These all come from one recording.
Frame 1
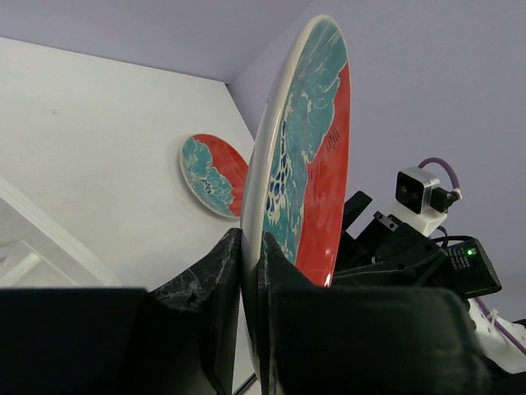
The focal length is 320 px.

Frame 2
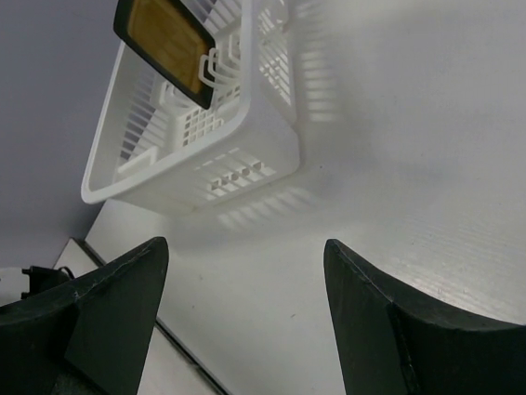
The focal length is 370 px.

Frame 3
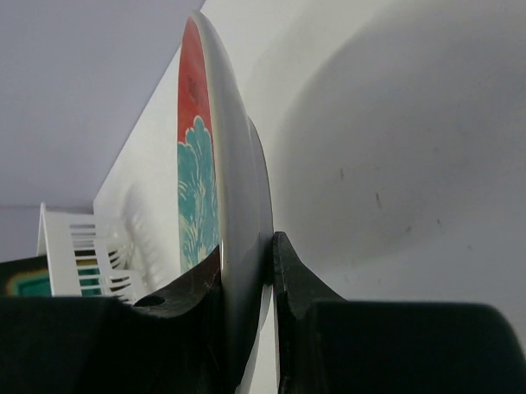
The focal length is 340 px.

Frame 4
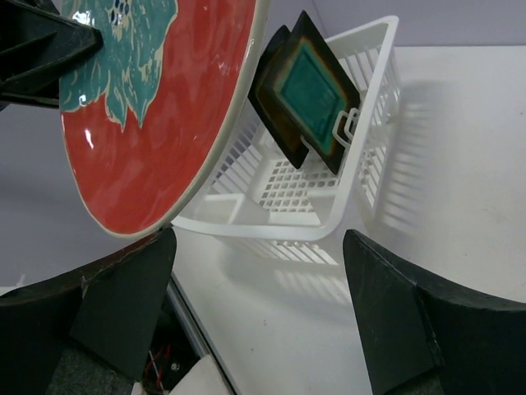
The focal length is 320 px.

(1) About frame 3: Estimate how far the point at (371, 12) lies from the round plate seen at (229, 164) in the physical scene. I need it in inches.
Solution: The point at (371, 12) lies at a distance from the round plate seen at (229, 164) of about 7.6 in.
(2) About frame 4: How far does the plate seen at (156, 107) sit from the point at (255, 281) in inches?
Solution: The direct distance between the point at (255, 281) and the plate seen at (156, 107) works out to 16.3 in.
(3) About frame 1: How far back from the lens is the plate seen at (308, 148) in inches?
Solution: Relative to the camera, the plate seen at (308, 148) sits at a depth of 8.2 in.
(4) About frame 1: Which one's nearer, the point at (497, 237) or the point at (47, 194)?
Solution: Depth-wise, of the point at (497, 237) and the point at (47, 194), the nearer is the point at (47, 194).
